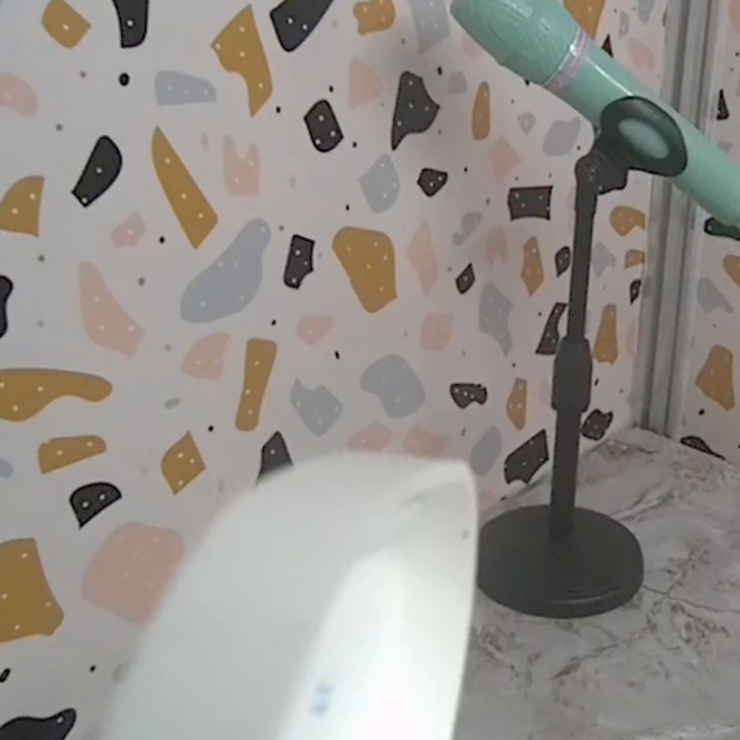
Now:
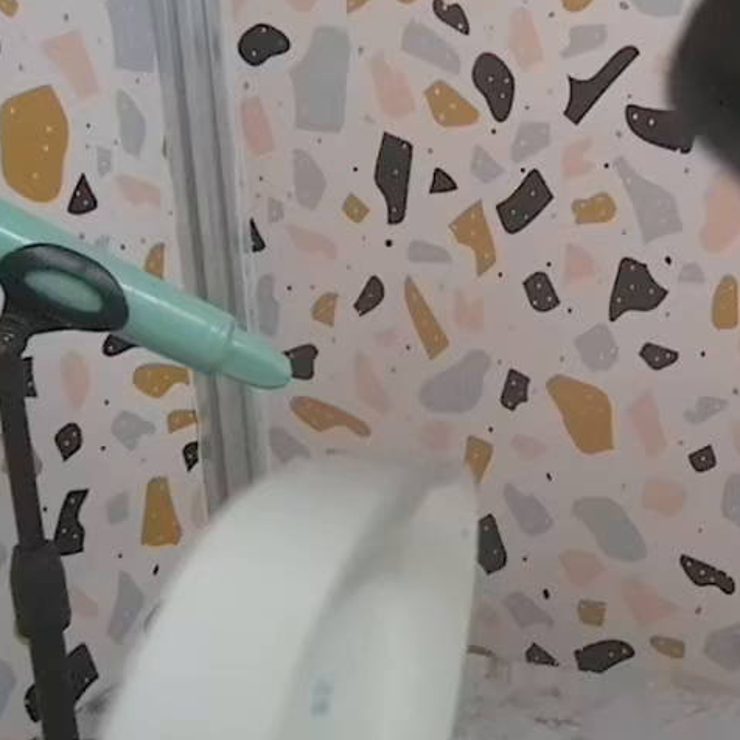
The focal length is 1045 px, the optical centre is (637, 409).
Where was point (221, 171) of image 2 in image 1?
[706, 43]
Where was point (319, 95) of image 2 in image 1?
out of view
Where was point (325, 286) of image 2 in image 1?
out of view
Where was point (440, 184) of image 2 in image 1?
out of view
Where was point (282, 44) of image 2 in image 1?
out of view
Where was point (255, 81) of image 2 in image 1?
out of view
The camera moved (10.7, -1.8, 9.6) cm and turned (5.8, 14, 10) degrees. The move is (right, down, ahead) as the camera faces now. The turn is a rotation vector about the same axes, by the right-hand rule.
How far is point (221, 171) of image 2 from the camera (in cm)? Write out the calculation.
In image 1: (706, 43)
Lens distortion: small, but non-square pixels can throw off triangulation
Estimated depth ≈ 75.9 cm
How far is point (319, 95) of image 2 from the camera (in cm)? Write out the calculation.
In image 1: out of view, so can't triangulate
Estimated depth ≈ 74.3 cm
